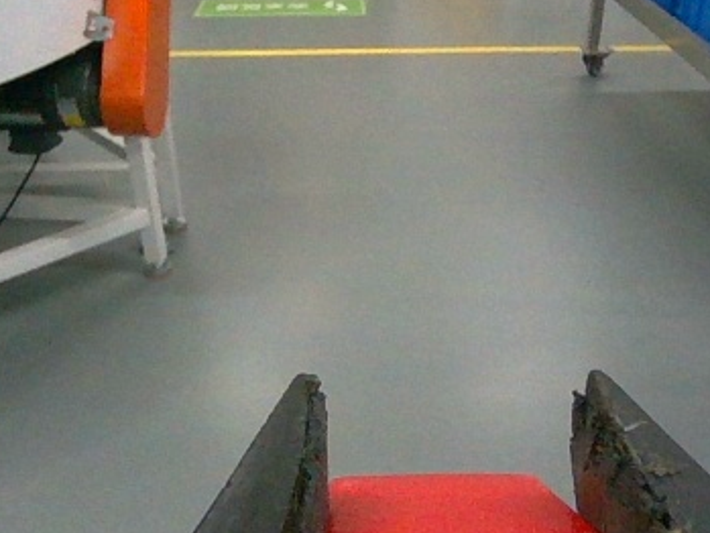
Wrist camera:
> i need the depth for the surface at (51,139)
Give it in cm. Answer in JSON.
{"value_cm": 164.3}
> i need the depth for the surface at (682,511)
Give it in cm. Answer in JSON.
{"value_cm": 7.2}
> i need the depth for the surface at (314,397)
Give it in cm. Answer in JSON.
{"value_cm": 9.7}
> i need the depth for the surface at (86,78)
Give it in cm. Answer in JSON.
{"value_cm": 151.2}
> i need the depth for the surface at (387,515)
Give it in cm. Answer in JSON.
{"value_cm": 8.8}
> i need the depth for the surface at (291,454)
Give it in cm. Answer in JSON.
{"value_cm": 8.3}
